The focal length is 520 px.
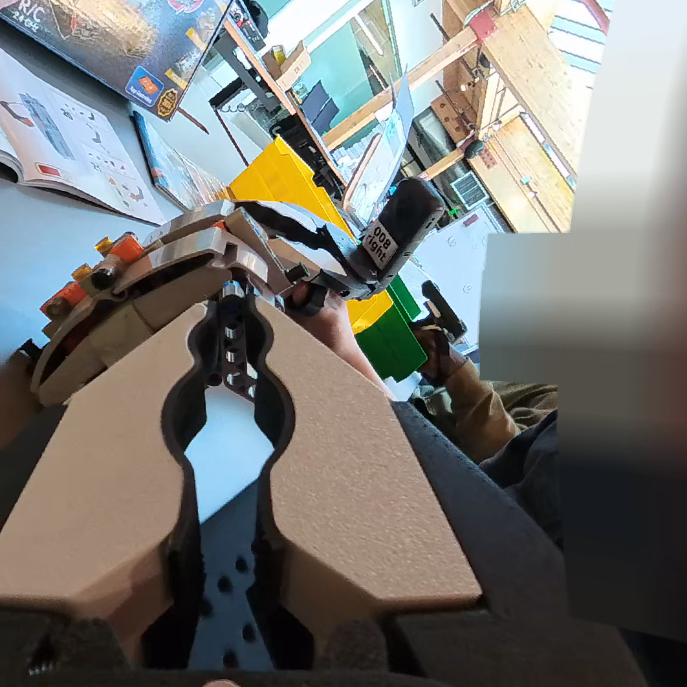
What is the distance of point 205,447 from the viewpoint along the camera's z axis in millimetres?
322

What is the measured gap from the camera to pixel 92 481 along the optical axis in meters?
0.073

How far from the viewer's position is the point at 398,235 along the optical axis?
18.92 inches

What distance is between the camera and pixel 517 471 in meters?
0.546

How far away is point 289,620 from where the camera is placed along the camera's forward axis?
0.868 ft

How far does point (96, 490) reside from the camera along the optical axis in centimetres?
7.2

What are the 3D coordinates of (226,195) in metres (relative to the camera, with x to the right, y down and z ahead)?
(-0.172, -0.206, 0.716)

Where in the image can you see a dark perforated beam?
[231, 351]

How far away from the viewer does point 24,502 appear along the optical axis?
0.222 feet

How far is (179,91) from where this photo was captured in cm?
54.9

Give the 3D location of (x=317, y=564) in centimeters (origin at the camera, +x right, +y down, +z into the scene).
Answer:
(-0.4, 2.9, 6.8)
